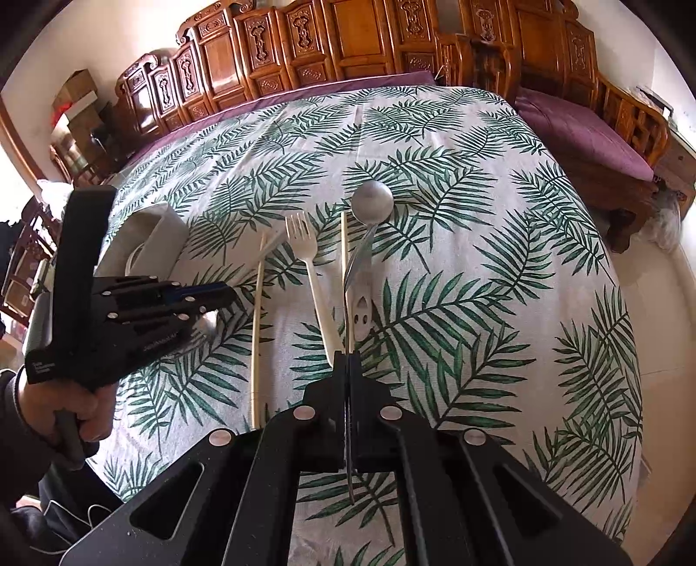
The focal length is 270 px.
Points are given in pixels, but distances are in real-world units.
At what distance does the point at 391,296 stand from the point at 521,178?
0.774ft

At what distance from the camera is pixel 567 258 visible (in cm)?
19.3

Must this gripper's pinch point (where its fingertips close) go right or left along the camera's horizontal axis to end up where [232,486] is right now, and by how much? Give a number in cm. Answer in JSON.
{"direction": "left", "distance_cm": 3.3}

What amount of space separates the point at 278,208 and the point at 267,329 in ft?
0.500

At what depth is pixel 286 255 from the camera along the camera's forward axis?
25.4 centimetres

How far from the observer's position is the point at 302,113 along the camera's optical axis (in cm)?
45.7

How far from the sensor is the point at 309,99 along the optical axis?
0.505 metres

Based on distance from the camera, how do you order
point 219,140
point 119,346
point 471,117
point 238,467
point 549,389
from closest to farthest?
1. point 238,467
2. point 119,346
3. point 549,389
4. point 471,117
5. point 219,140

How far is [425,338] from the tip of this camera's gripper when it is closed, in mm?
82

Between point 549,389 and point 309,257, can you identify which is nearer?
point 549,389

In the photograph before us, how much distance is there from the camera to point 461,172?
272mm

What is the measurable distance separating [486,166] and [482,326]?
220 mm

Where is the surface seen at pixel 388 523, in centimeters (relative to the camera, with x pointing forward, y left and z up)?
(12.5, -2.7, -14.8)

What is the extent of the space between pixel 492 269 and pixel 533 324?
59mm

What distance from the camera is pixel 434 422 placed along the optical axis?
15.6 centimetres

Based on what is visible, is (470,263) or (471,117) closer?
(470,263)

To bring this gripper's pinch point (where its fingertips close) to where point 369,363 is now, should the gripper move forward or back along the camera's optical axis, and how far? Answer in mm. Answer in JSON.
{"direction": "forward", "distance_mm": 58}

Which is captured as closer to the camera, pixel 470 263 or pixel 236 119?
pixel 470 263

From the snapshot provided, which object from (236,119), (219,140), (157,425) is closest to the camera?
(157,425)

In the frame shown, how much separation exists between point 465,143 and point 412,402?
1.126 feet

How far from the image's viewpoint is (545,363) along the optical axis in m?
0.156

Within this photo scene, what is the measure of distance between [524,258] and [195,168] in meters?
0.562

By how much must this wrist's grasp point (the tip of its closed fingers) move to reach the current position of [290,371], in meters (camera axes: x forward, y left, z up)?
(0.065, 0.043, -0.022)

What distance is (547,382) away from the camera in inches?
5.84

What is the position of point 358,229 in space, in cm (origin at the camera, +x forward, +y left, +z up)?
(25.4, -1.2, 6.2)

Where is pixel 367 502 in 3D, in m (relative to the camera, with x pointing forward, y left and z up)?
(0.136, -0.014, -0.135)

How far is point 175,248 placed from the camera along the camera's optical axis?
28.6 centimetres
